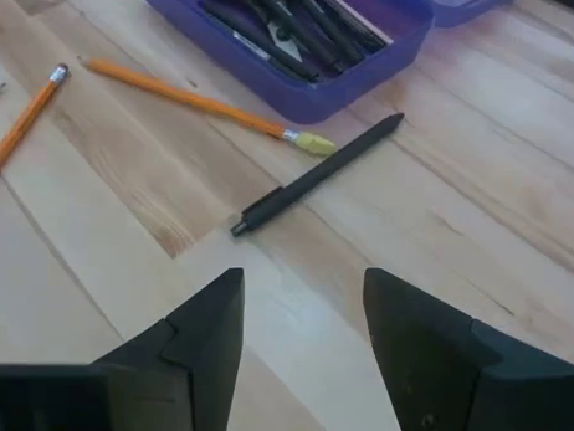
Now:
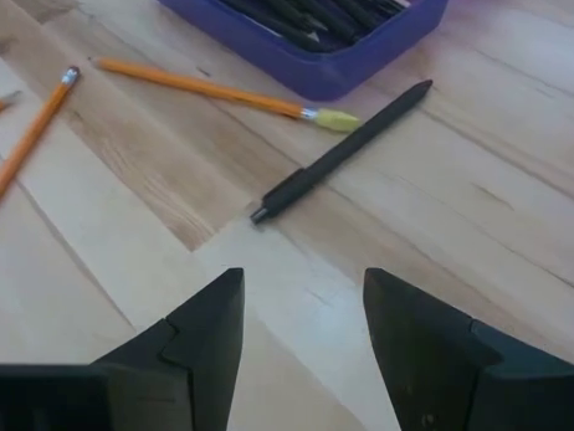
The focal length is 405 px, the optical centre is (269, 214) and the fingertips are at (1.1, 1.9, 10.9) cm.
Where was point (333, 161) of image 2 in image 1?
[310, 182]
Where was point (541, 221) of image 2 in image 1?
[488, 252]
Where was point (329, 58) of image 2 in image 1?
[314, 87]
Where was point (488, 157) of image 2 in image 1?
[447, 189]
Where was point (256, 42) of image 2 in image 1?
[245, 62]
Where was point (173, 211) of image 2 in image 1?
[155, 218]
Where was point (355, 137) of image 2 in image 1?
[332, 161]
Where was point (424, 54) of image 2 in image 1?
[398, 86]
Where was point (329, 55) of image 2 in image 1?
[313, 84]
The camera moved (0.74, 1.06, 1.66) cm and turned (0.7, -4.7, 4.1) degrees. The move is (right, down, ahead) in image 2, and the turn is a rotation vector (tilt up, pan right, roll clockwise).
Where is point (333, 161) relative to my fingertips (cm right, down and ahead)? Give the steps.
In image 1: (310, 182)
Lens distortion: small
With the camera's turn undone = (310, 182) rotated by (-0.7, 4.7, -4.1) degrees = (342, 183)
Disparity in y = 183 - 161 = 22 px
Pixels from centre = 183 - 214 = -31 px
Depth = (focal length × move down - pixels from centre × move ahead) / disparity = (405 × 1.06 - (-31) × 1.66) / 22 = (429.3 - (-51.46)) / 22 = 480.76 / 22 = 21.9 cm
Right of the camera = (x - centre x) × depth / focal length = (333 - 269) × 21.9 / 405 = 3.5 cm
Down from the camera = (y - centre y) × depth / focal length = (161 - 214) × 21.9 / 405 = -2.9 cm
Offset = (right, down, depth) - fingertips = (3.5, -2.9, 21.9) - (1.1, 1.9, 10.9) = (2.4, -4.8, 11.0) cm
Would the fingertips close on that exact spot? no
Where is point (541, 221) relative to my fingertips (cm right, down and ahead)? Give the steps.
In image 1: (488, 252)
Lens distortion: small
With the camera's turn undone = (488, 252) rotated by (-0.7, 4.7, -4.1) degrees = (536, 241)
Disparity in y = 241 - 221 = 20 px
Pixels from centre = 241 - 214 = 27 px
Depth = (focal length × move down - pixels from centre × move ahead) / disparity = (405 × 1.06 - 27 × 1.66) / 20 = (429.3 - 44.82) / 20 = 384.48 / 20 = 19.2 cm
Right of the camera = (x - centre x) × depth / focal length = (541 - 269) × 19.2 / 405 = 12.9 cm
Down from the camera = (y - centre y) × depth / focal length = (221 - 214) × 19.2 / 405 = 0.3 cm
Offset = (right, down, depth) - fingertips = (12.9, 0.3, 19.2) - (1.1, 1.9, 10.9) = (11.8, -1.6, 8.3) cm
Would the fingertips close on that exact spot? no
